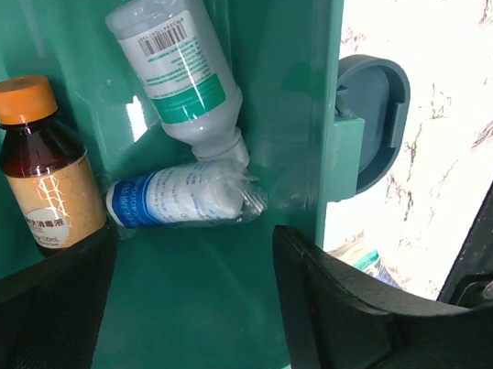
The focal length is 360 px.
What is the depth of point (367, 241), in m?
0.295
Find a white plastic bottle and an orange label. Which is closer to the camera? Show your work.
White plastic bottle: pixel (163, 29), depth ≈ 15.0 cm
Orange label: pixel (60, 205), depth ≈ 19.2 cm
Compare the depths: 15.0 < 19.2
Closer to the camera: white plastic bottle
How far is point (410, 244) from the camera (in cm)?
31.1
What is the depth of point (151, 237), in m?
0.247
